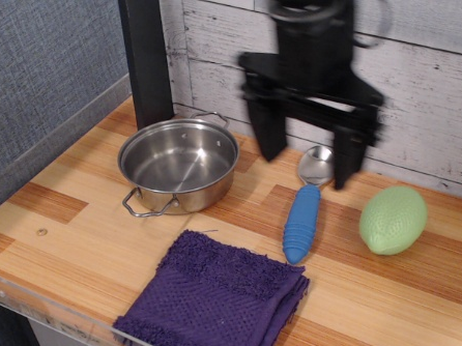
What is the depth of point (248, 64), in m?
0.394
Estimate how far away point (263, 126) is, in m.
0.409
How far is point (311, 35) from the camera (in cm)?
34.2
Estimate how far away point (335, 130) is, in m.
0.370
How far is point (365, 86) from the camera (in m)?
0.365
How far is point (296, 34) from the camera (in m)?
0.348
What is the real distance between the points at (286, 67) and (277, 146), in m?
0.074
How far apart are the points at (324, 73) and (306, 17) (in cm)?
3.9
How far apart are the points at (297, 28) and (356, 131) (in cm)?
6.9
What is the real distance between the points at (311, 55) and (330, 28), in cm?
1.9
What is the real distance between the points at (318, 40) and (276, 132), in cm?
8.9
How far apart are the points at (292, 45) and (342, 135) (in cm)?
5.8
